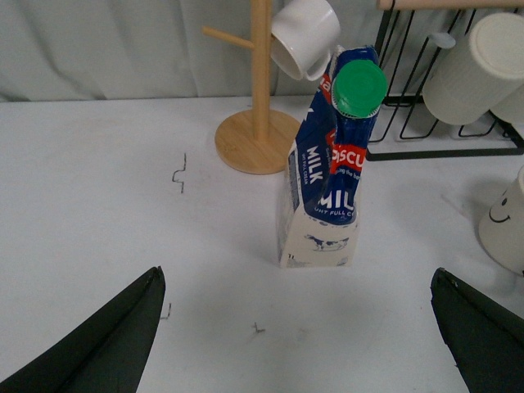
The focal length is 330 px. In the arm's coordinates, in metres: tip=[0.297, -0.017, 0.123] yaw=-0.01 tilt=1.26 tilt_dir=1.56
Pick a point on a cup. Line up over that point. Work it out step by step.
Cup: pixel (306, 26)
Going straight down, the gripper lands: below the image
Gap right in the image ≈ 0.037 m
Gap up in the image ≈ 0.306 m
Image right, in the arm's axes = (cos(yaw), sin(yaw)) = (cos(-0.01), sin(-0.01)) = (1.000, -0.010)
Image up, in the arm's axes = (-sin(yaw), cos(yaw)) = (0.010, 1.000)
Move = gap right * image right + gap up * image up = 0.037 * (1.000, -0.010) + 0.306 * (0.010, 1.000) = (0.040, 0.306) m
Target = tip + move = (0.297, -0.017) + (0.040, 0.306) = (0.337, 0.289) m
Distance to move = sqrt(0.040^2 + 0.306^2) = 0.309 m
Lined up already (within 0.02 m)? 0.309 >= 0.02, so no
